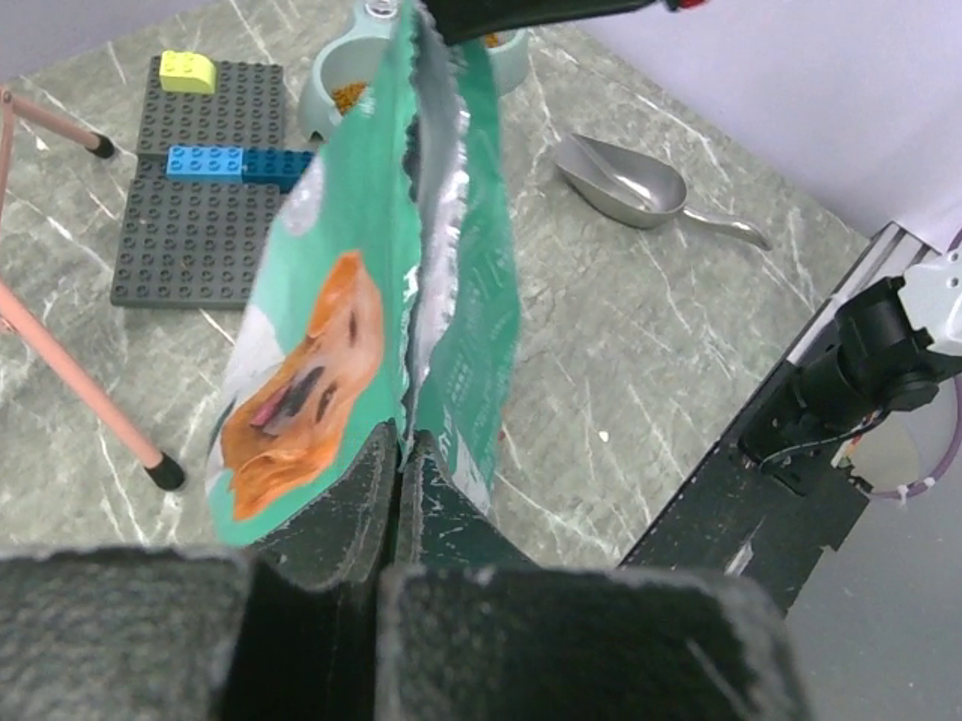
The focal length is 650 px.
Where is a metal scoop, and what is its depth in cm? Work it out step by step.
Location: (630, 184)
Edge pixels: (555, 159), (766, 238)
Size in the image = √((766 - 555)² + (238 - 159)²) = 225 px
True size ≈ 21.9 cm
Distance from the camera = focal length × true size / size in the image = 650 × 21.9 / 225 = 63.3 cm
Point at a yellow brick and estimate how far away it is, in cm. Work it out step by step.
Location: (187, 68)
Edge pixels: (159, 70), (215, 74)
Size in the image = √((215 - 159)² + (74 - 70)²) = 56 px
True size ≈ 5.0 cm
Distance from the camera = focal length × true size / size in the image = 650 × 5.0 / 56 = 58.0 cm
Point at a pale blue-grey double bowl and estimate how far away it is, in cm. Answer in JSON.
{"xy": [346, 60], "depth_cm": 65.7}
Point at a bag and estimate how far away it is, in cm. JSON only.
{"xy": [417, 323], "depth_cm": 15.2}
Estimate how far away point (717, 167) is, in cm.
73.0
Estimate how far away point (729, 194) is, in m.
0.712
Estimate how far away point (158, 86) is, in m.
0.615
